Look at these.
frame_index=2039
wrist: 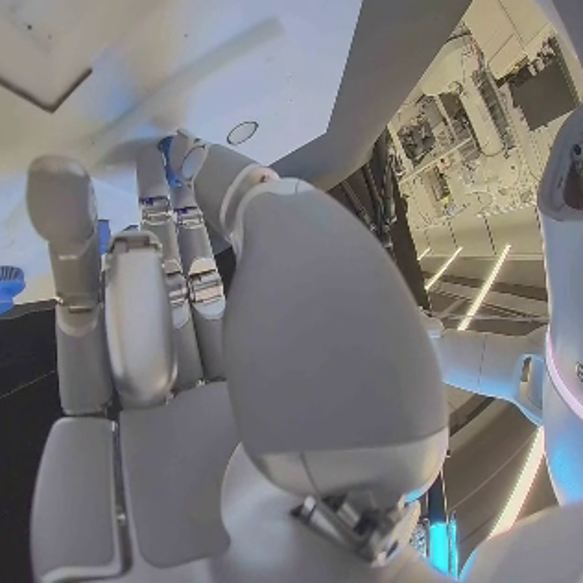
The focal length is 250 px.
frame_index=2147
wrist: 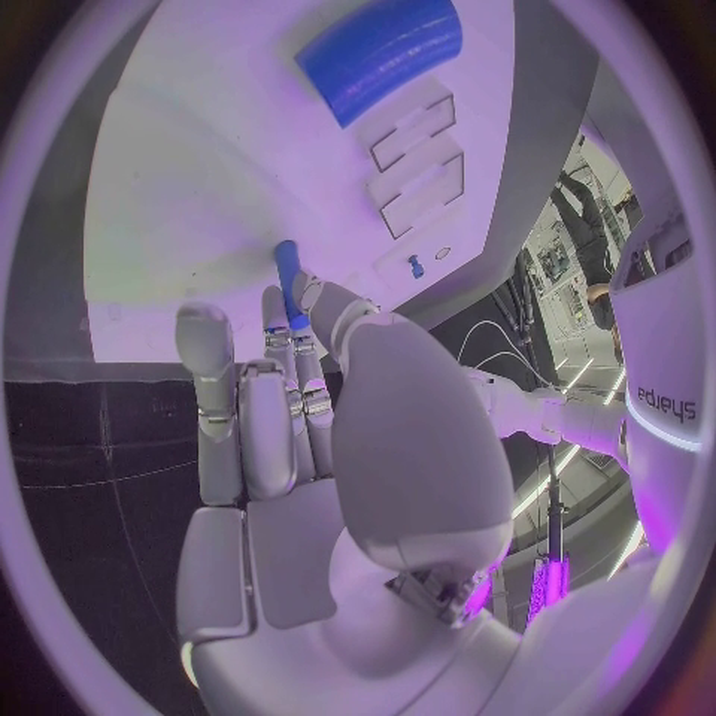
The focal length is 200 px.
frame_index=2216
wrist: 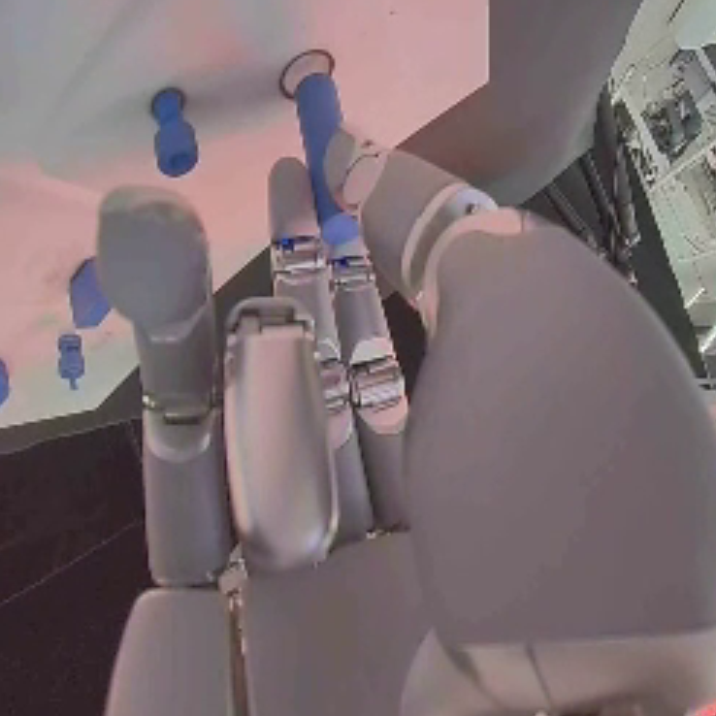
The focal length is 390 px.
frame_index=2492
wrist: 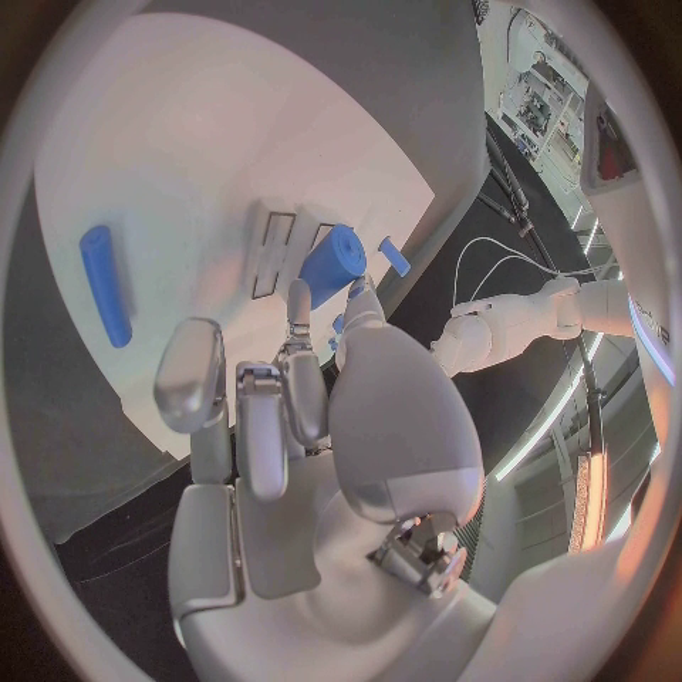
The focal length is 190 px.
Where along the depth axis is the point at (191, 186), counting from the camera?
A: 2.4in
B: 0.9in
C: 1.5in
A
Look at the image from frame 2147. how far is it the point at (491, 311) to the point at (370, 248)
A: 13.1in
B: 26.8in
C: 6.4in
B
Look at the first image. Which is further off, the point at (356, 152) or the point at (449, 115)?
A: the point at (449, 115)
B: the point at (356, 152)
A
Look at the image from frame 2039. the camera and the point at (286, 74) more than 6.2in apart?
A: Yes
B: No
B
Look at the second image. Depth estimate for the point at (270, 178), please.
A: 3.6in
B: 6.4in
A
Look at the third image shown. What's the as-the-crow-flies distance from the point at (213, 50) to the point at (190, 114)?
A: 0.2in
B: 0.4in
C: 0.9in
C
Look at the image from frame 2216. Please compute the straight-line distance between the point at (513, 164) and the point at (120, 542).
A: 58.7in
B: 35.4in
B
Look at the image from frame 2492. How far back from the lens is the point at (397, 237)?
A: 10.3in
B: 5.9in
A
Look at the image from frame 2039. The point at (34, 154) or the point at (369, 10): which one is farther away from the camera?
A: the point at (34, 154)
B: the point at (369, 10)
B
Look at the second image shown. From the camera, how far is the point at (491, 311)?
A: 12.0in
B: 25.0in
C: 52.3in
B
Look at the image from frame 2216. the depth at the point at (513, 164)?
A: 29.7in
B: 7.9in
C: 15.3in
C
